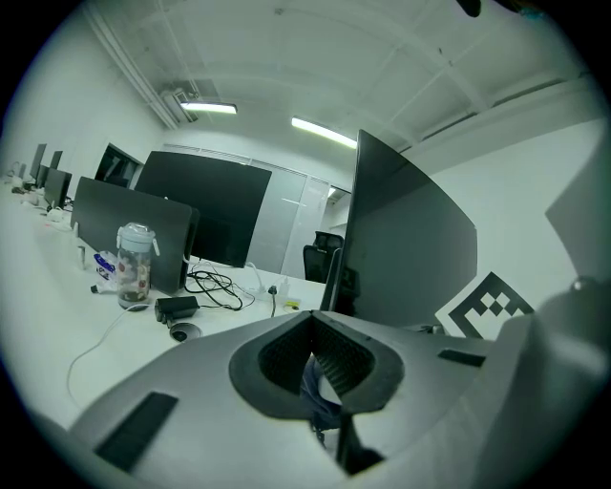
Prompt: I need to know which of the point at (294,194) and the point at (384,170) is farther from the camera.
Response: The point at (294,194).

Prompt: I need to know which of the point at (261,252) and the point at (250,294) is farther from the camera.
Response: The point at (261,252).

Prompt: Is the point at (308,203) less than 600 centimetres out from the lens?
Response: Yep.

